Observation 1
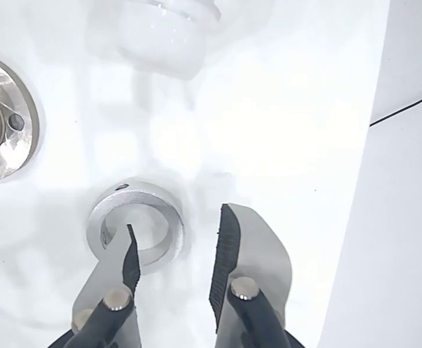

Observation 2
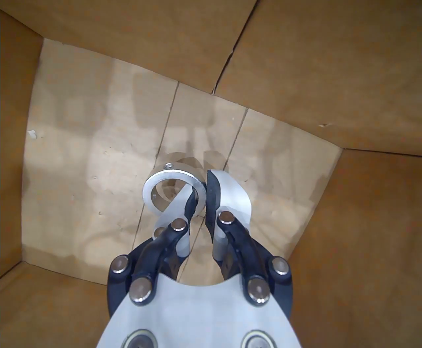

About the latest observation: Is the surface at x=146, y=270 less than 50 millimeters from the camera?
no
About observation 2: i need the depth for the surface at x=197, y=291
Depth: 62 millimeters.
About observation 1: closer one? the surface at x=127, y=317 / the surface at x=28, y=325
The surface at x=127, y=317.
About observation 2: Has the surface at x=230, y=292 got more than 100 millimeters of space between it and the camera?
no
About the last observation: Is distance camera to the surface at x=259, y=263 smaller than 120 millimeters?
yes
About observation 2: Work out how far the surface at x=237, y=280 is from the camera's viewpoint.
Its depth is about 65 millimeters.
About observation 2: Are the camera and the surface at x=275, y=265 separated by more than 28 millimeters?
yes
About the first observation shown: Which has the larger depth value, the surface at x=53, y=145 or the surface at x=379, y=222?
The surface at x=379, y=222 lies farther out.
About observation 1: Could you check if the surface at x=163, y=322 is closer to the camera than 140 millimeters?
no
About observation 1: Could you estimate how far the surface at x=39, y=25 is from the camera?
122 millimeters.
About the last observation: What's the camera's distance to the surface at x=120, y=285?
66 millimeters.
